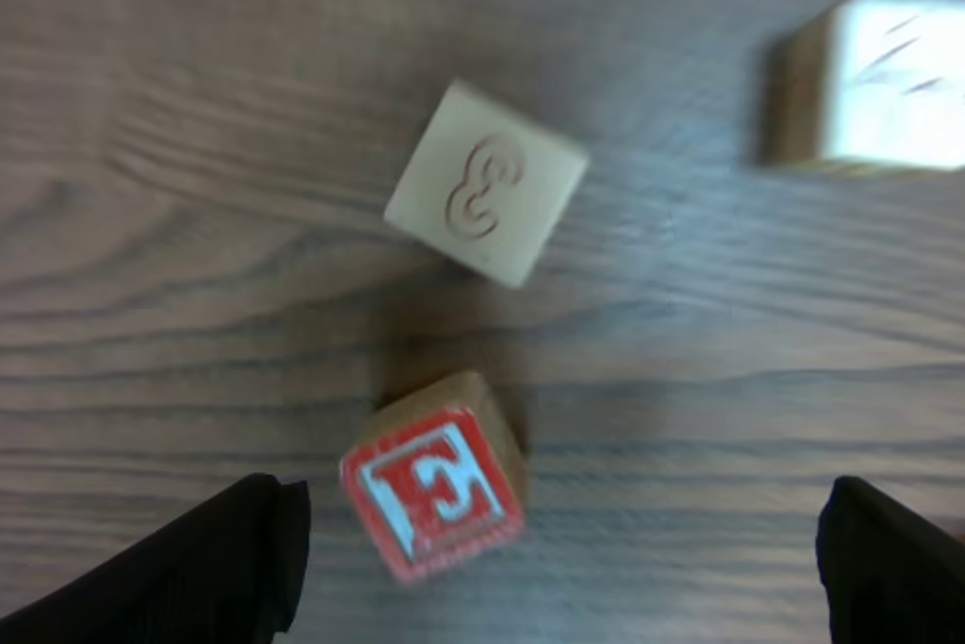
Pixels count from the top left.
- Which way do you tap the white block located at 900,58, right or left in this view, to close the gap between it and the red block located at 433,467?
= left
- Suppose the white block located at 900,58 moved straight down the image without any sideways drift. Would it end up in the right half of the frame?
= yes
